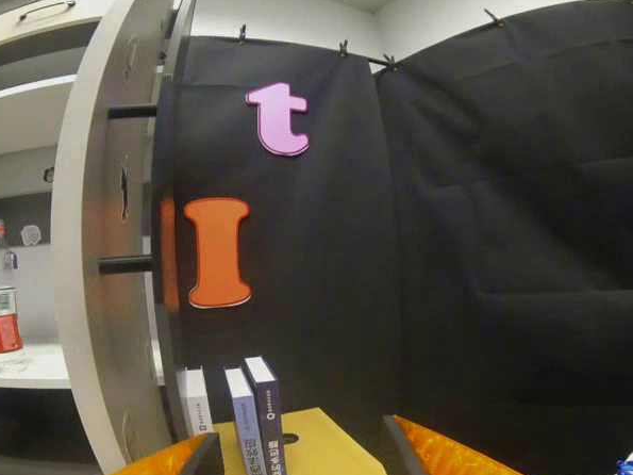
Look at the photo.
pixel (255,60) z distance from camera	1.02 metres
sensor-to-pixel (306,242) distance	0.96 metres
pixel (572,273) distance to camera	0.63 metres
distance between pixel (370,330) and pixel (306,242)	0.36 metres
